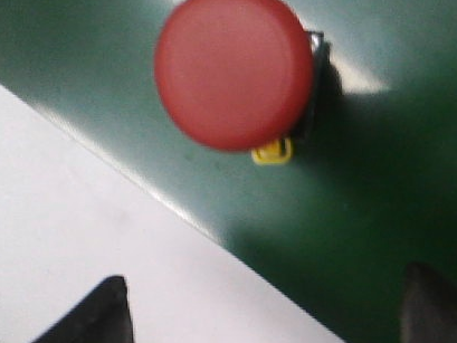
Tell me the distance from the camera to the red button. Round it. The red button sits about 4 inches away.
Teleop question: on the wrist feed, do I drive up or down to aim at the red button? Up, toward the red button.
